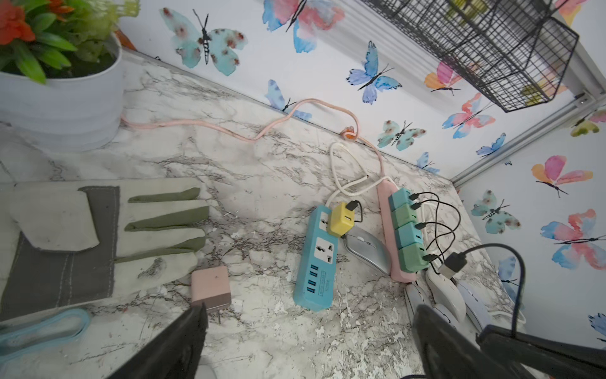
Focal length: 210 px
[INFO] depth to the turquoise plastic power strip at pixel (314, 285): 30.8 cm
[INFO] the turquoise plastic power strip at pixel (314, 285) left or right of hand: right
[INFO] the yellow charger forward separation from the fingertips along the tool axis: 22.6 cm
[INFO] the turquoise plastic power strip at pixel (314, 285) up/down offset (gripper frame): 16.2 cm down
